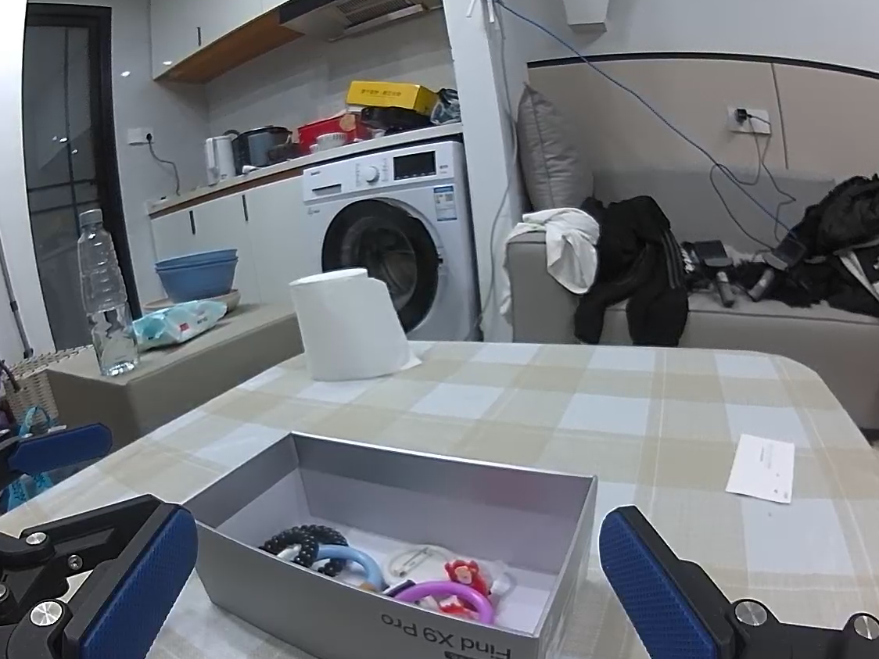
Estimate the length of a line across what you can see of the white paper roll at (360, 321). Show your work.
Real span ≈ 11.6 cm
Edges: (301, 335), (395, 314)
Span in the image = √((395 - 301)² + (335 - 314)²) = 96 px
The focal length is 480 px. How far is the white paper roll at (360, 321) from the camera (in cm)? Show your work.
Depth = focal length × real span / span in the image = 480 × 11.6 / 96 = 58.0 cm
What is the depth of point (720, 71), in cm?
125.2
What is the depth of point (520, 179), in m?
1.41
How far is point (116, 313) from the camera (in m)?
0.54
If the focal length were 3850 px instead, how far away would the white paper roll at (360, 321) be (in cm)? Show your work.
Depth = focal length × real span / span in the image = 3850 × 11.6 / 96 = 465.2 cm
